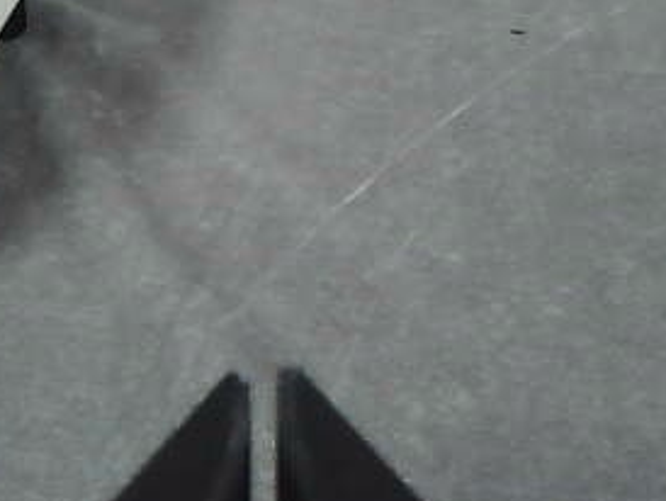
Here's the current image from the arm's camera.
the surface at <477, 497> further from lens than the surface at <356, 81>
No
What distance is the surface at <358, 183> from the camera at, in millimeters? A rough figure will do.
354 millimeters
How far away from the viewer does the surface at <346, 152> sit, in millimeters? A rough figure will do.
367 millimeters
